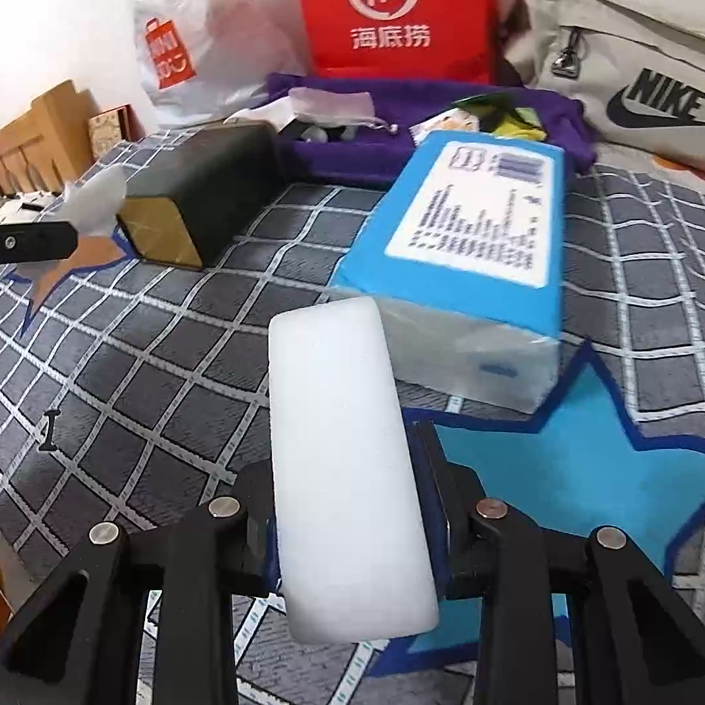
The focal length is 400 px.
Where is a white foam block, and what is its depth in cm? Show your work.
Location: (344, 459)
Edges: (273, 487), (410, 461)
Span in pixels = √((410 - 273)² + (487 - 461)²) = 139 px
Real span ≈ 3.0 cm
Depth = focal length · real span / span in pixels = 400 · 3.0 / 139 = 8.6 cm
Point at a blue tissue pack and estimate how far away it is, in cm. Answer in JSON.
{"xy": [468, 236], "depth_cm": 15.8}
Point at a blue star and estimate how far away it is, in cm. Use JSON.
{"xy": [565, 472], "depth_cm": 14.0}
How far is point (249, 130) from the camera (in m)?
0.274
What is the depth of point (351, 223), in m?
0.272
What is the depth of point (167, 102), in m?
0.473
